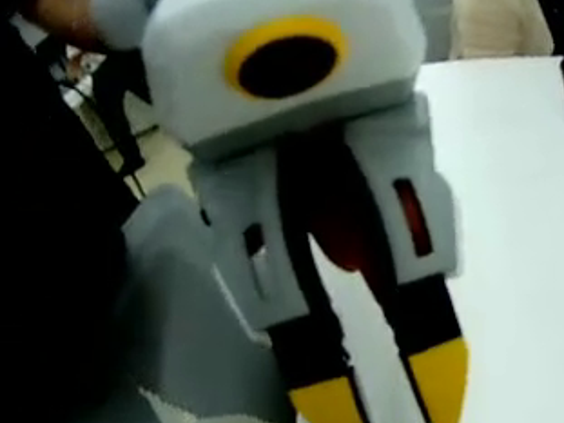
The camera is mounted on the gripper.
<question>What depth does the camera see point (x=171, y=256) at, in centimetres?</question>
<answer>28.0 centimetres</answer>
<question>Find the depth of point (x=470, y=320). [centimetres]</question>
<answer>25.6 centimetres</answer>
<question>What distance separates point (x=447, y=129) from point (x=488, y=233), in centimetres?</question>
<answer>19.6 centimetres</answer>
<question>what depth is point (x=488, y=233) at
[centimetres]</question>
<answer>30.9 centimetres</answer>
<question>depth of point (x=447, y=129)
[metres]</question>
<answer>0.456 metres</answer>
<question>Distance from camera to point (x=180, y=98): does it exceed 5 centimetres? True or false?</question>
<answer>true</answer>
